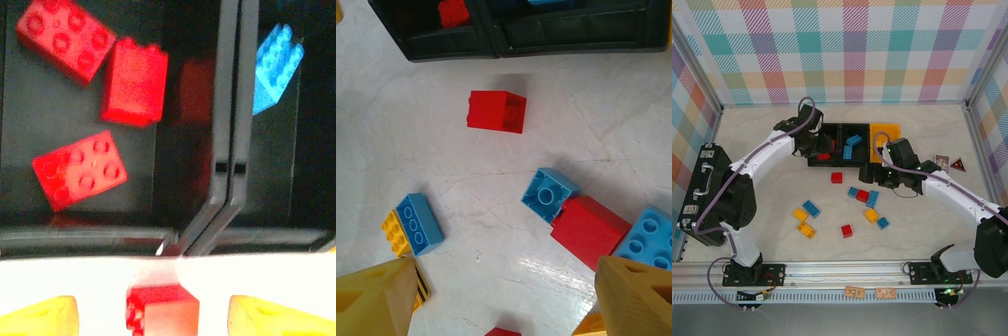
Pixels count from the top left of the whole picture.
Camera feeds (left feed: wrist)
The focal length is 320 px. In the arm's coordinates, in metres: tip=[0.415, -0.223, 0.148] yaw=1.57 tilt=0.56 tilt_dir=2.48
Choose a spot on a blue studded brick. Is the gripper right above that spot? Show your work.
Blue studded brick: at (277, 63)
Going straight down, the gripper lands at: (94, 253)
Error right in the image: about 0.123 m
Error up in the image: about 0.120 m
Image right, in the arm's axes = (cos(yaw), sin(yaw)) = (cos(1.57), sin(1.57)) = (0.001, 1.000)
Image up, in the arm's axes = (-sin(yaw), cos(yaw)) = (-1.000, 0.001)
Move = error right * image right + error up * image up = 0.123 * (0.001, 1.000) + 0.120 * (-1.000, 0.001) = (-0.120, 0.123) m
New position = tip + move = (0.415, -0.223) + (-0.120, 0.123) = (0.295, -0.100) m
Length of the move = sqrt((-0.120)^2 + 0.123^2) = 0.172 m
Lined up (within 0.02 m)? 0.172 >= 0.02, so no
